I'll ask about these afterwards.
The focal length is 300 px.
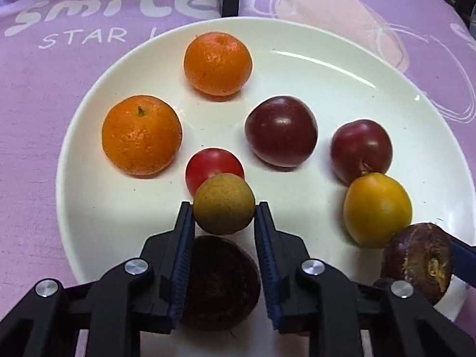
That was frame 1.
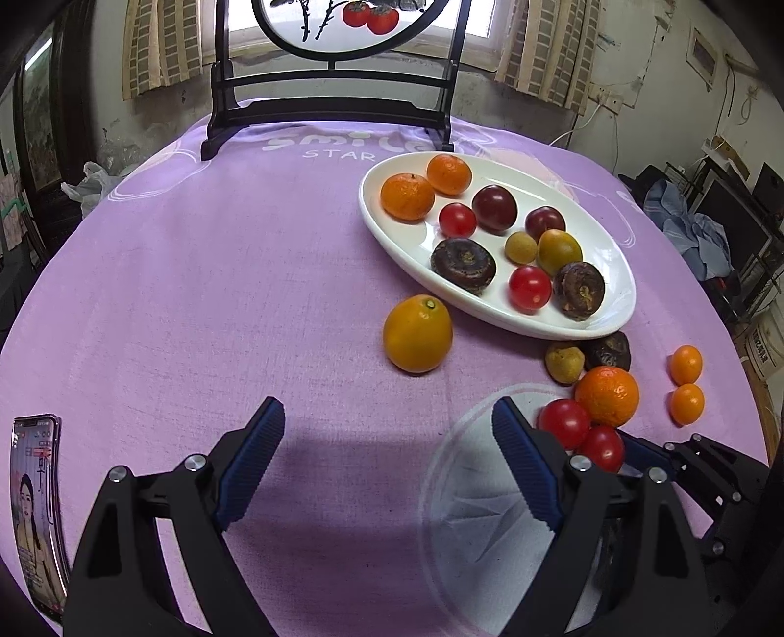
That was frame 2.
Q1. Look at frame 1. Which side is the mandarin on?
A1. left

